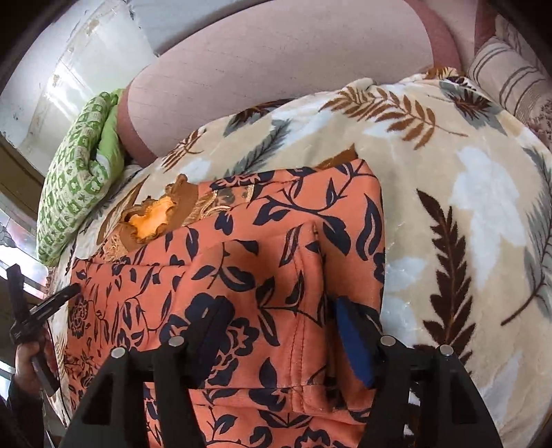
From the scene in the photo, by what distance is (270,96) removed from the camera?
31.2 cm

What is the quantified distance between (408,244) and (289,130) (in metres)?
0.194

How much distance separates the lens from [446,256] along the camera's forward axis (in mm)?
116

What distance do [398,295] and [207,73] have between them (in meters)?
0.433

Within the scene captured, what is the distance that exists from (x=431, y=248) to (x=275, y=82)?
348 mm

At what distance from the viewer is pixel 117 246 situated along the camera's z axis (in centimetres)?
26.1

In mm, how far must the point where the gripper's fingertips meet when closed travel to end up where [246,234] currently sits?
59

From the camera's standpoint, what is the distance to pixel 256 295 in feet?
0.377

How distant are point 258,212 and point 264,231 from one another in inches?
0.77

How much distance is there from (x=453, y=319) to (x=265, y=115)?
1.107 ft

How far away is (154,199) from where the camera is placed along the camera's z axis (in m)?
0.262

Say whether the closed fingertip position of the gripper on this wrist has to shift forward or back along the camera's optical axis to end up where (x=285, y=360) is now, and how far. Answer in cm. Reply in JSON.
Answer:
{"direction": "back", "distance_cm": 3.6}

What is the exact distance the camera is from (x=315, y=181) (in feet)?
0.504

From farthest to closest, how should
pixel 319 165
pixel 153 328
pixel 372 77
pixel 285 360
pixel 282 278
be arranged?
1. pixel 372 77
2. pixel 319 165
3. pixel 153 328
4. pixel 282 278
5. pixel 285 360

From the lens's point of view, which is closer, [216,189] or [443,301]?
[443,301]

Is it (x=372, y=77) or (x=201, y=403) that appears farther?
(x=372, y=77)

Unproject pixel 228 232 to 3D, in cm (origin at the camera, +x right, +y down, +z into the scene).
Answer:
(-4.2, -0.8, 17.1)

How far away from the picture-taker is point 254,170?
0.229 meters

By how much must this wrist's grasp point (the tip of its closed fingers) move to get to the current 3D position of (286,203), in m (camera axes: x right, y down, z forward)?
(0.004, -0.065, 0.027)

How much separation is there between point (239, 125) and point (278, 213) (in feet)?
0.755

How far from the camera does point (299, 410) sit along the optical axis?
0.082m

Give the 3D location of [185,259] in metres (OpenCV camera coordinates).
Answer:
(-0.086, 0.016, 0.180)

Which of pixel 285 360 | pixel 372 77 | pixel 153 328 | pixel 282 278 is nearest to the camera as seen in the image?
pixel 285 360

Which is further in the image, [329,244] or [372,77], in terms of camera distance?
[372,77]

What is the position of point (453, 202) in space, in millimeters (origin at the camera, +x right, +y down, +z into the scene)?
(139, -32, 127)

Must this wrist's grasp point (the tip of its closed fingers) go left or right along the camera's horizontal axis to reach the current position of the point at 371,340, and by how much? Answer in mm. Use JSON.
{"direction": "right", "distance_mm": 35}

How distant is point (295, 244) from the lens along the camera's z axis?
0.405ft
